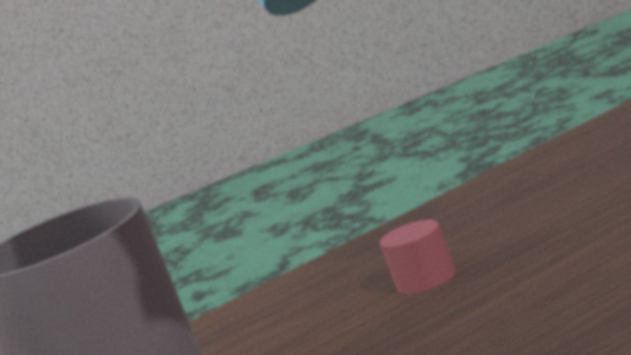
Prompt: What is the distance between the camera and the mug at (83, 335)?
Response: Roughly 653 millimetres

Prompt: What is the distance between the camera and the cylinder at (418, 257)?
Response: Roughly 779 millimetres

Prompt: What is the distance between the camera and the point at (479, 279)?
Response: Roughly 772 millimetres

Prompt: What is the distance between the camera and the point at (21, 327)?
Response: Roughly 655 millimetres

Prompt: What is the distance between the camera and the point at (410, 230)?
Response: Roughly 794 millimetres

Prompt: What is the distance between the camera and the point at (104, 208)?
Response: Roughly 720 millimetres

Prompt: Say how far the point at (104, 208) is from the cylinder at (418, 257).
Response: Roughly 165 millimetres

